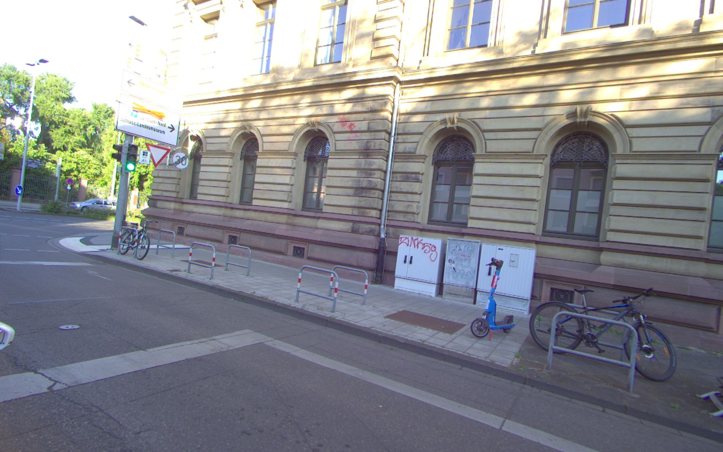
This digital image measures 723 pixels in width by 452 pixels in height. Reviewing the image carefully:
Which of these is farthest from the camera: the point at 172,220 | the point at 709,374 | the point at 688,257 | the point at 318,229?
the point at 172,220

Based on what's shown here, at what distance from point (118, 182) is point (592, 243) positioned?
48500 mm

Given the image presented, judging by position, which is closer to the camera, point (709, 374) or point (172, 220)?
point (709, 374)

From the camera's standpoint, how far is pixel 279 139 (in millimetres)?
12551

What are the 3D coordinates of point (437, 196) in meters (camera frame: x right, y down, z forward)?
(2.11, -1.09, 10.58)

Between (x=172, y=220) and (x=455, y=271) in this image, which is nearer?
(x=455, y=271)

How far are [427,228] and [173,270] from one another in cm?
663

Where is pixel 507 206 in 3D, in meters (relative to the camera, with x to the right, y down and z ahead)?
(3.49, -0.70, 9.00)

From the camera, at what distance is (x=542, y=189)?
8.95 meters

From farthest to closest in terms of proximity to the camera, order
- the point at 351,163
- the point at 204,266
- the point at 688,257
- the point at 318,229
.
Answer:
the point at 318,229 → the point at 351,163 → the point at 204,266 → the point at 688,257

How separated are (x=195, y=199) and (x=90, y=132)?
2436 inches

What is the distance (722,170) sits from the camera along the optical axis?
295 inches

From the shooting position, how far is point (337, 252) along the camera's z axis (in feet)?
35.6

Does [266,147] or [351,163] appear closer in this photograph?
[351,163]

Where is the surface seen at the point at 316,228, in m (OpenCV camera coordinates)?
(-1.52, -0.24, 11.95)

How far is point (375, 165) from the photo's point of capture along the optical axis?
1051 cm

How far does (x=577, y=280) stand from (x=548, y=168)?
104 inches

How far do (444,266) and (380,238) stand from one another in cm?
206

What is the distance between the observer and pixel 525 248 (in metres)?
8.72

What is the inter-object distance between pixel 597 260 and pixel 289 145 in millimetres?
9278

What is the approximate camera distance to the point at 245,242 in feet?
42.1

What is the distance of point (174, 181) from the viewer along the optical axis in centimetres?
1546

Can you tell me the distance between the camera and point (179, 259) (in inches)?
425
